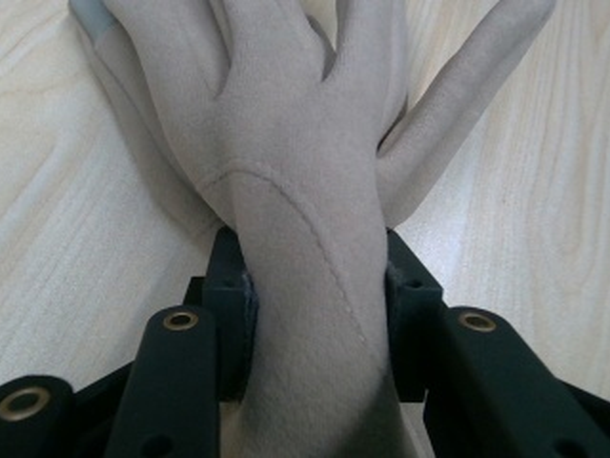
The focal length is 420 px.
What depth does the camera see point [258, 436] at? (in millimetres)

73 mm

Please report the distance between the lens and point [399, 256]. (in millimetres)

89 mm

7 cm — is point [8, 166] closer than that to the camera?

nope

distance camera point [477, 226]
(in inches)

5.5 in

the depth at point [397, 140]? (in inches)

4.4 in

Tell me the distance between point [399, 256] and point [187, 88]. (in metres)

0.061 m

